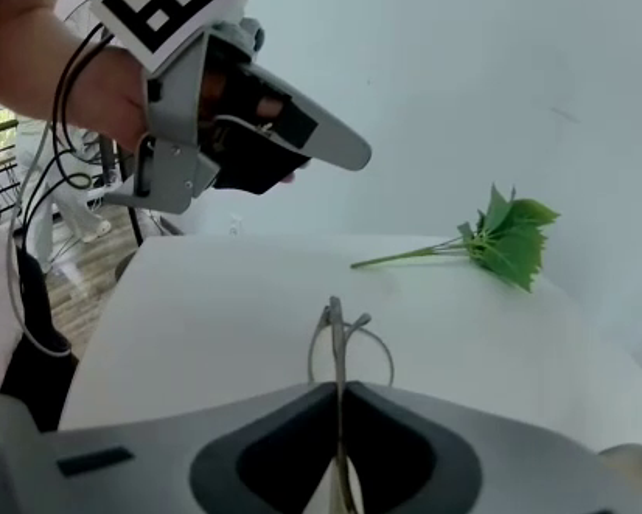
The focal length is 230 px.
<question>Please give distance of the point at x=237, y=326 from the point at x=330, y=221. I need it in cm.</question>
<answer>62.7 cm</answer>
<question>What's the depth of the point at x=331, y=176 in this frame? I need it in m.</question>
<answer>0.707 m</answer>
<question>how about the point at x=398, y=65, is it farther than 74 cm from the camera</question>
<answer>no</answer>
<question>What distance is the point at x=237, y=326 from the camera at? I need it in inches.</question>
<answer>7.1 in</answer>
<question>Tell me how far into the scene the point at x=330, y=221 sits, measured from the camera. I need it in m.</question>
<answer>0.774 m</answer>
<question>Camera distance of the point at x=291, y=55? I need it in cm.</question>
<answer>61.4 cm</answer>
